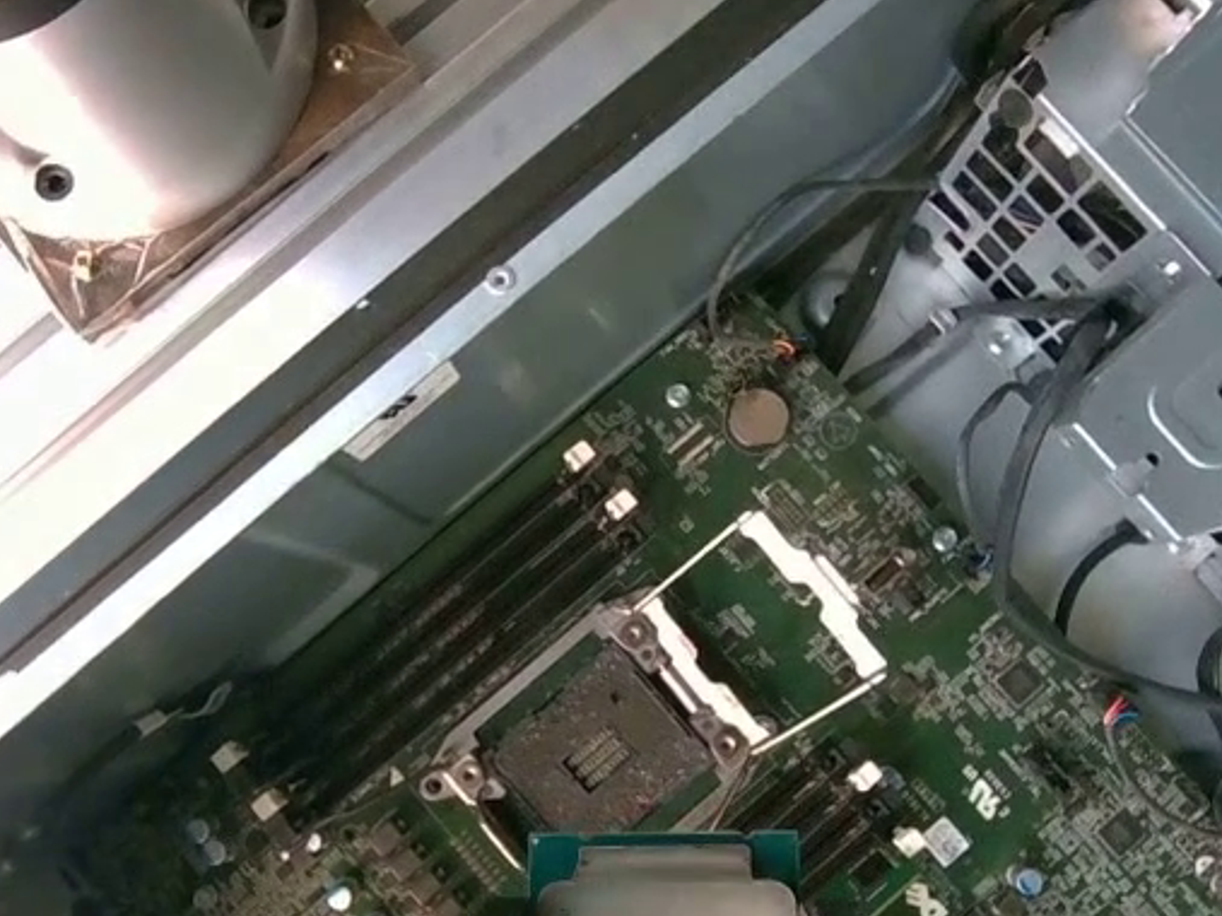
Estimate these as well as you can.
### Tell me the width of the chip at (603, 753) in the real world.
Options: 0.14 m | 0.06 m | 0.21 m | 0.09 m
0.06 m

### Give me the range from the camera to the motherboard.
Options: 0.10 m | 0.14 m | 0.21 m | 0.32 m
0.32 m

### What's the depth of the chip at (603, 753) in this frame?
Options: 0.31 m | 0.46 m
0.31 m

